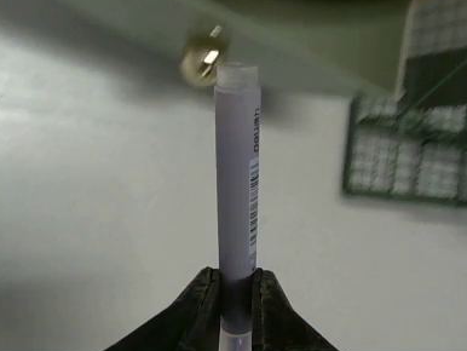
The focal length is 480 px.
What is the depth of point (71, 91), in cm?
25.4
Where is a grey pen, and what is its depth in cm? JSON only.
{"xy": [237, 93], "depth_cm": 11.6}
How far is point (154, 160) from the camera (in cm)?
28.7
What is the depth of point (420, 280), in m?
0.473
